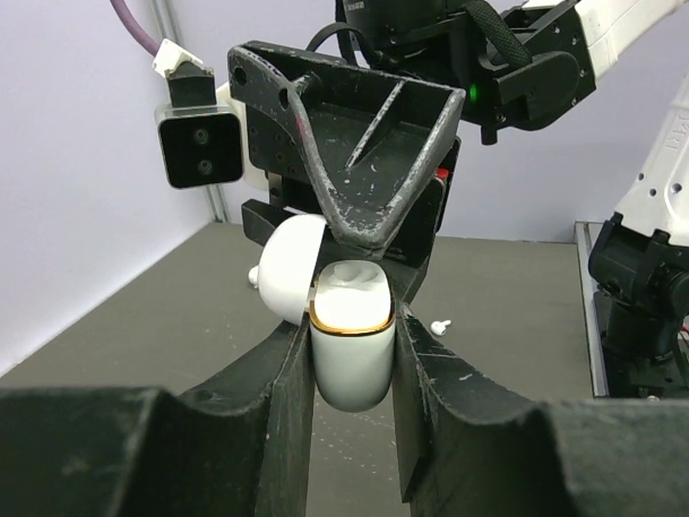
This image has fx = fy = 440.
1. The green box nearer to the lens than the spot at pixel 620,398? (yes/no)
not in view
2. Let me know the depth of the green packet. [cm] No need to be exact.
not in view
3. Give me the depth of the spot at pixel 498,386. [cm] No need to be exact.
approx. 8 centimetres
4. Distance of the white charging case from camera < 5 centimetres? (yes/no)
no
